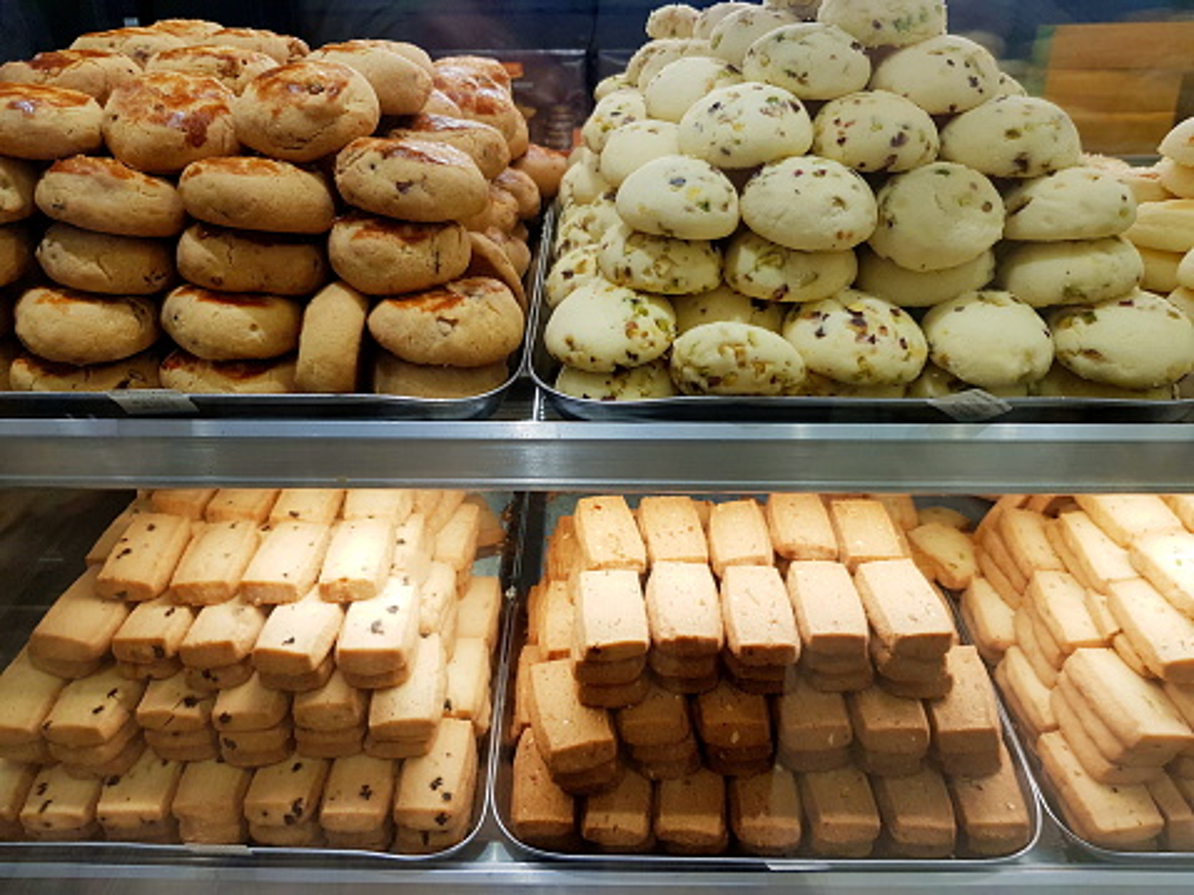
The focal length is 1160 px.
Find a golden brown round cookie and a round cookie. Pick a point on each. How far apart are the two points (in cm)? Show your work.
Golden brown round cookie: at (449, 325), depth: about 51.5 cm
Round cookie: at (257, 195), depth: about 50.6 cm
Offset across the image: about 9.9 cm
Depth offset = 51.5 - 50.6 = 0.9 cm
Straight-line distance = sqrt(offset across the image^2 + depth offset^2) = sqrt(9.9^2 + 0.9^2) = 9.9 cm
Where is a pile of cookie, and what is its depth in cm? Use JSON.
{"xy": [751, 689], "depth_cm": 62.6}
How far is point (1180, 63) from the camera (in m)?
0.770
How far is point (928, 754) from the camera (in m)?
0.631
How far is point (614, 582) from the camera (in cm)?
62.9
